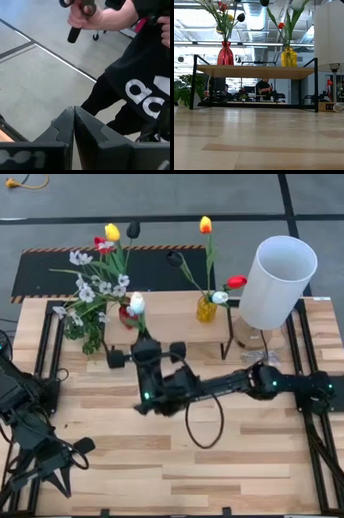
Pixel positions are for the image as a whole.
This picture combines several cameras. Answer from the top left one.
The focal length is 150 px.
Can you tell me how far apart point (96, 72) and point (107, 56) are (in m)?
0.55

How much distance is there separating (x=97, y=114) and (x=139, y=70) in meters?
1.08

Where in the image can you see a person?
(154, 61)

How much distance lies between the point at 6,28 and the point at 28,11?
853mm

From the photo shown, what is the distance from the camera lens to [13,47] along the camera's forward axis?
1.87m

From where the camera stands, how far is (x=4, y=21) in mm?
2206

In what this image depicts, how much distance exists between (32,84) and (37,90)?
98mm

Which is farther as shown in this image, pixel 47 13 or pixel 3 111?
pixel 47 13

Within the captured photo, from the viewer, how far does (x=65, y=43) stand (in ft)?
7.87

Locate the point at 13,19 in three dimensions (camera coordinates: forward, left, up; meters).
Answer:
(2.347, 1.174, 1.074)

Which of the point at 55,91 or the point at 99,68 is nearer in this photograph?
the point at 55,91

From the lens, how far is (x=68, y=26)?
9.453 ft

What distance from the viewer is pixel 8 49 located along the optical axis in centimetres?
181.3

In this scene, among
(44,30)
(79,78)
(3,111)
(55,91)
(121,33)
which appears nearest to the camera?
(3,111)

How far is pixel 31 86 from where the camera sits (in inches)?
60.67

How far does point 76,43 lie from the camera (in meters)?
2.53

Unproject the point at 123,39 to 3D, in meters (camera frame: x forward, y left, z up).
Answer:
(3.361, -0.785, 0.953)

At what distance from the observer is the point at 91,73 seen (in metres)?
2.09
